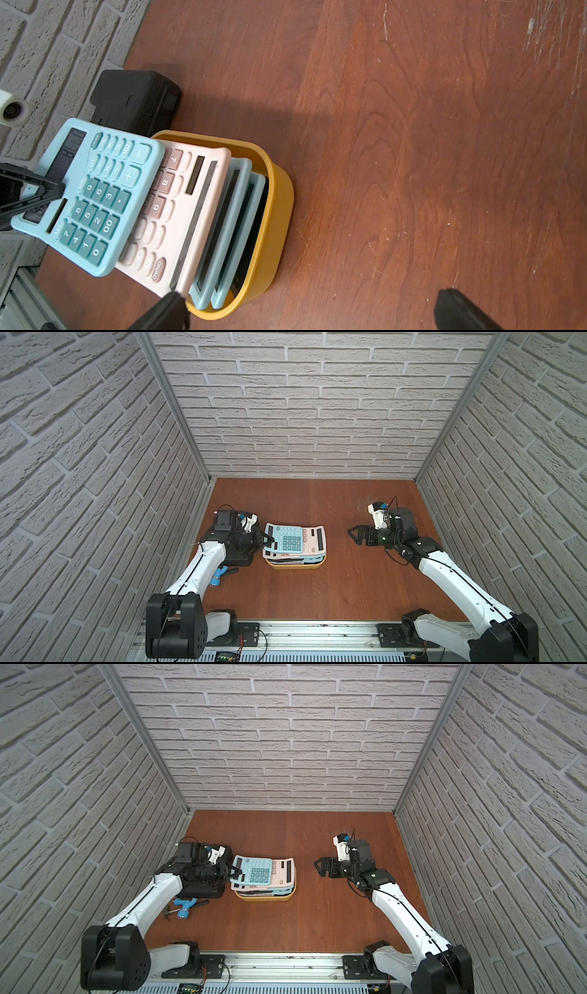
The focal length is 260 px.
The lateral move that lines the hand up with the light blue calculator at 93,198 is twenty-two centimetres left.
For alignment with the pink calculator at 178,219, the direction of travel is left.
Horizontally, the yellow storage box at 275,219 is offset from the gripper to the left.
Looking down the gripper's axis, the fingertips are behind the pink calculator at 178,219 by twelve centimetres.
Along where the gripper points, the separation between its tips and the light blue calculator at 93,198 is fifteen centimetres.
